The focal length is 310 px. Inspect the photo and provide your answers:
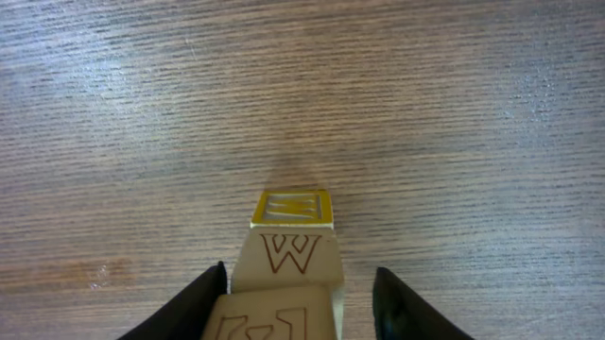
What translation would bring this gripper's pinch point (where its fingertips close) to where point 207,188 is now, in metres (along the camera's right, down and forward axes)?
(-0.041, -0.026, 0.042)

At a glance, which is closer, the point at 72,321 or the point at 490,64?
the point at 490,64

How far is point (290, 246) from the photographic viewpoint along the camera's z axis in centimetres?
9.5

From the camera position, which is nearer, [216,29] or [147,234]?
[216,29]

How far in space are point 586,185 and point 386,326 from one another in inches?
4.67

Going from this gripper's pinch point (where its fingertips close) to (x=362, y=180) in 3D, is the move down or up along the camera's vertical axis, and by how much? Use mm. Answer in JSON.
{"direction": "up", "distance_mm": 30}

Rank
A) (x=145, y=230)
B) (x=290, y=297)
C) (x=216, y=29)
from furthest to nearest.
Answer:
1. (x=145, y=230)
2. (x=216, y=29)
3. (x=290, y=297)

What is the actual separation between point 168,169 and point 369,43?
3.86 inches

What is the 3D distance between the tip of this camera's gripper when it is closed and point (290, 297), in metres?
0.02

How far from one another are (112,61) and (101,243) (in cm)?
8.6

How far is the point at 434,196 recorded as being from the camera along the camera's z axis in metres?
0.14

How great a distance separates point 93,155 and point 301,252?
0.342 feet

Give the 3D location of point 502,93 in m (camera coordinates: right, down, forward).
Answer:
(0.080, -0.030, 0.120)

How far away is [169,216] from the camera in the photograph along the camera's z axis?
142mm

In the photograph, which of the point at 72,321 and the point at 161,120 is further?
the point at 72,321

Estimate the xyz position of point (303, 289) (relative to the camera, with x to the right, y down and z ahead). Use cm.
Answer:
(0.1, 3.0, 7.7)

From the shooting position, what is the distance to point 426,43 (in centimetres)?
11.5

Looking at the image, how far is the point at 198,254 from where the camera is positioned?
0.15 m

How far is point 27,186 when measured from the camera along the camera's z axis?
0.14 m

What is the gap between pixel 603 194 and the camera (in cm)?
13.3

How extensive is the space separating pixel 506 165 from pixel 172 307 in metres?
0.14

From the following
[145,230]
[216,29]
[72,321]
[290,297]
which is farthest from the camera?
[72,321]

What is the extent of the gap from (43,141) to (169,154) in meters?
0.06

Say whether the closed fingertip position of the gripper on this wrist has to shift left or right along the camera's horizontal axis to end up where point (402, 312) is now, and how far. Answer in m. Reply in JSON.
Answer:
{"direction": "right", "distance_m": 0.023}

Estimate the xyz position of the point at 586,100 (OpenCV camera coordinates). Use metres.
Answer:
(0.113, -0.027, 0.120)

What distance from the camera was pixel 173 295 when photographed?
0.514 ft

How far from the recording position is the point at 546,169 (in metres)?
0.13
